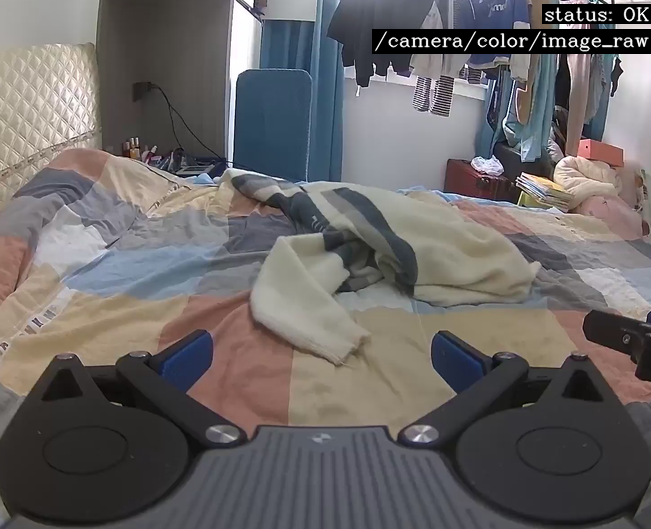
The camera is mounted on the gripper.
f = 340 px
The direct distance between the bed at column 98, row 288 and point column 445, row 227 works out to 59.2 centimetres.
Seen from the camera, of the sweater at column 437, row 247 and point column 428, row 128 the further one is point column 428, row 128.
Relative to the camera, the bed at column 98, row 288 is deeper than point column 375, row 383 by 8.9 centimetres.
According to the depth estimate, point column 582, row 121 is 122.1 centimetres from the camera.
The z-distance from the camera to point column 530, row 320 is 47.0 centimetres.
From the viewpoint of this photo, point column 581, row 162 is 152.8 centimetres away.
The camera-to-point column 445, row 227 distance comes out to 56.0 centimetres.
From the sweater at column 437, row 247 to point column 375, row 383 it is 26.0 centimetres.
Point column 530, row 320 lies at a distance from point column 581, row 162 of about 175.1 centimetres.
